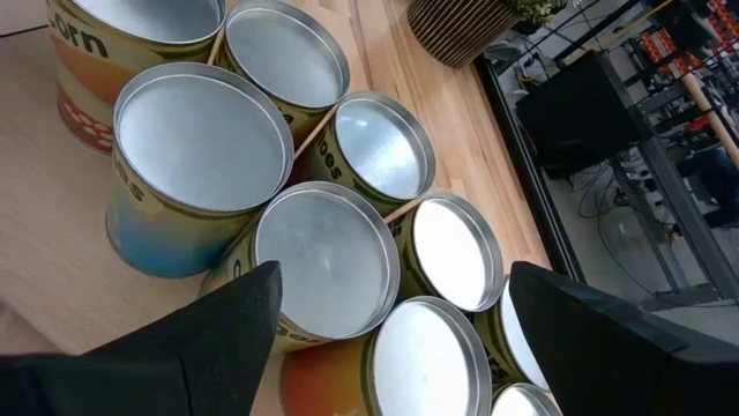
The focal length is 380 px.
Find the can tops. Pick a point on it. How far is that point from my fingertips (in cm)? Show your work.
Where the fingertips would meet: at (403, 273), depth ~ 10.9 cm
Can tops: at (323, 254), depth ~ 16.0 cm
Ahead = object depth - fingertip depth = 16.0 - 10.9 = 5.1 cm
Right of the fingertips ~ -2.9 cm
Down from the fingertips ~ 0.1 cm
Total distance = sqrt(ahead**2 + right**2 + down**2) = sqrt(5.1**2 + (-2.9)**2 + 0.1**2) = 5.9 cm
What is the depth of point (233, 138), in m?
0.16
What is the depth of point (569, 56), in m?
3.05
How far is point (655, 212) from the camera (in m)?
2.61
